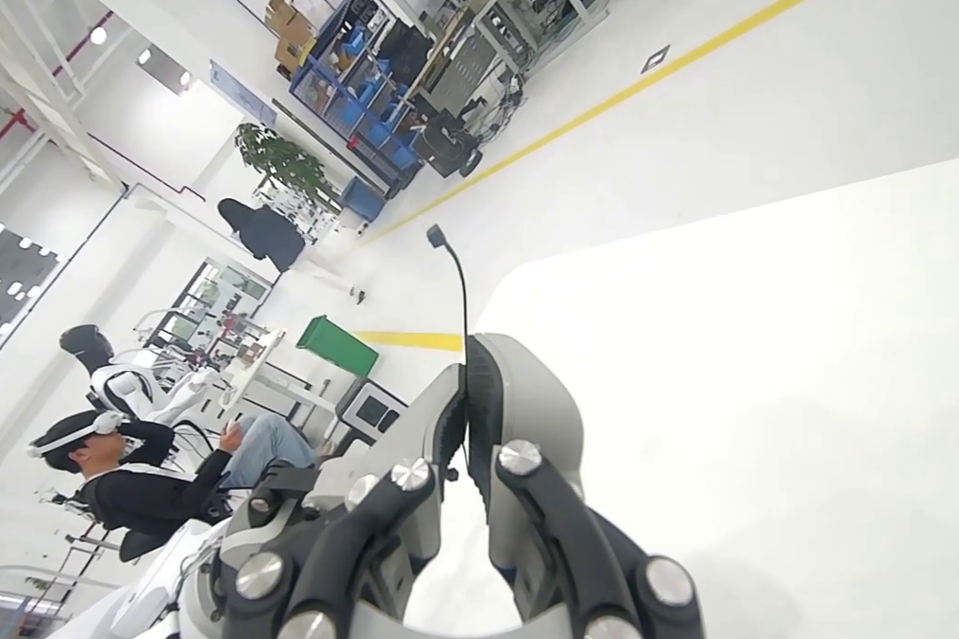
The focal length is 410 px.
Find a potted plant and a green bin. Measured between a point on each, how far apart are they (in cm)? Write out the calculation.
Potted plant: pixel (281, 161), depth ≈ 489.1 cm
Green bin: pixel (339, 347), depth ≈ 261.6 cm
Gap in the image plane ≈ 270.7 cm
Depth gap = 489.1 - 261.6 = 227.5 cm
Straight-line distance = sqrt(gap in the image plane^2 + depth gap^2) = sqrt(270.7^2 + 227.5^2) = 353.6 cm
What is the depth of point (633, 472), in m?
0.29
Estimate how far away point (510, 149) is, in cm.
301.5
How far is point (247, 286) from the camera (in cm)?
559.9
